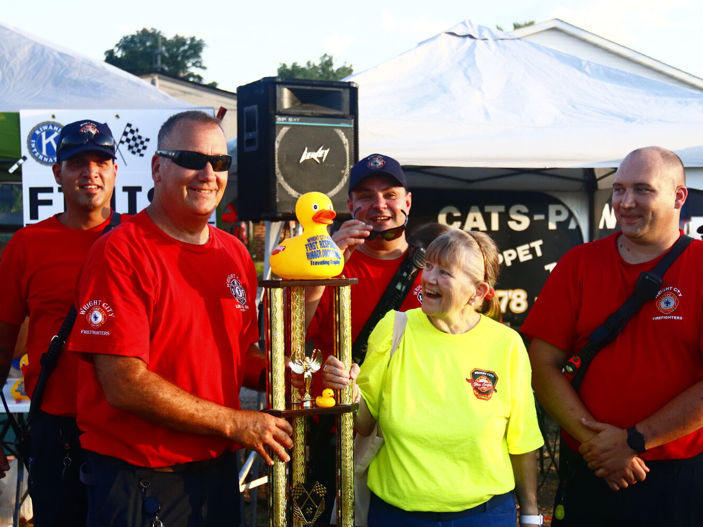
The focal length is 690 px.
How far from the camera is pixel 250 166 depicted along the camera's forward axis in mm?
3805

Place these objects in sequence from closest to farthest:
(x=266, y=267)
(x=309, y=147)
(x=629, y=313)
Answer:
(x=629, y=313) < (x=309, y=147) < (x=266, y=267)

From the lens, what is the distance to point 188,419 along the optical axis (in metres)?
1.93

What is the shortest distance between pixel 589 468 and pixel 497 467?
1.93ft

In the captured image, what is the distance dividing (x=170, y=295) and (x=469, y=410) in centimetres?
95

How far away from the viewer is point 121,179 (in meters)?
4.48

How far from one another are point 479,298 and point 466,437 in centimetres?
46

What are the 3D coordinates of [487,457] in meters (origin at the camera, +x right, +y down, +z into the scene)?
(0.41, 0.59, 2.10)

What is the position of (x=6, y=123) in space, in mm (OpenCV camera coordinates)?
(-2320, -942, 4705)

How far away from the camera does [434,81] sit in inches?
243

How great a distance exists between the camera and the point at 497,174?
6.42m

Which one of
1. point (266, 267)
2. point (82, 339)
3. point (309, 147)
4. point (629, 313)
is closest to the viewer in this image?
point (82, 339)

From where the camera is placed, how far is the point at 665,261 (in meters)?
2.42

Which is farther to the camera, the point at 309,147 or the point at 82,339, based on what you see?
the point at 309,147

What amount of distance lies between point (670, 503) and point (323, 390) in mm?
1294

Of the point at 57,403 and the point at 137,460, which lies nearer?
the point at 137,460

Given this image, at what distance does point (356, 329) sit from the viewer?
270 cm

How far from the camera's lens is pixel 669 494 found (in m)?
2.38

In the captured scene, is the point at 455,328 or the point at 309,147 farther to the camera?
the point at 309,147

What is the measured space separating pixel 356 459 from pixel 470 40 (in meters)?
5.57

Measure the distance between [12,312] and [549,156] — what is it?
3.68 m

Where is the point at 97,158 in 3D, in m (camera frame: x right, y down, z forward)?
(-0.99, -0.41, 2.71)

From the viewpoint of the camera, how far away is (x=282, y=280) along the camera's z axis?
2.05 meters
